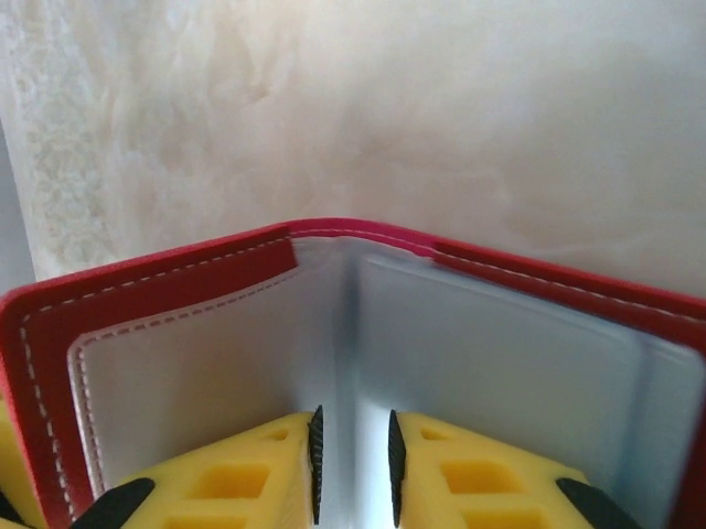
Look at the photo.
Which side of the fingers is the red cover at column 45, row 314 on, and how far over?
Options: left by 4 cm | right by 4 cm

left by 4 cm

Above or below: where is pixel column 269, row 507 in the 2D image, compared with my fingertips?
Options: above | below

below

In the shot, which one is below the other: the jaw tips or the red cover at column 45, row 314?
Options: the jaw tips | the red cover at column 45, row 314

the jaw tips

